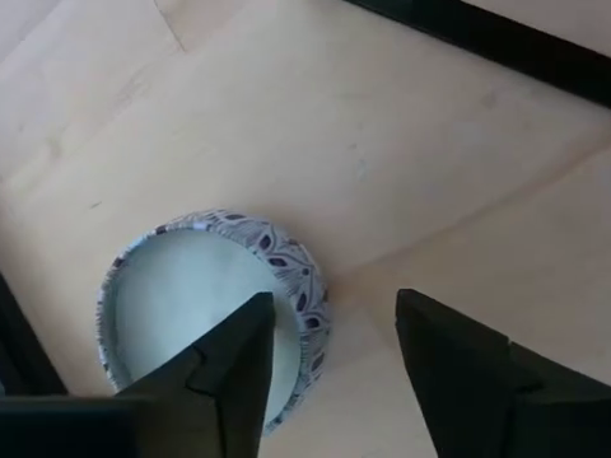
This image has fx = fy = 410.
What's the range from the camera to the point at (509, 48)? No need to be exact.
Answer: 10 cm
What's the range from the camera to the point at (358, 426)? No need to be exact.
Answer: 13 cm
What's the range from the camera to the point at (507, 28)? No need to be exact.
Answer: 10 cm
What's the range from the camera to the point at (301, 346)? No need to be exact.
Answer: 10 cm
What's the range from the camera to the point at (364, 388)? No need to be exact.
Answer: 12 cm
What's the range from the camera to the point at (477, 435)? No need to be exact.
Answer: 7 cm
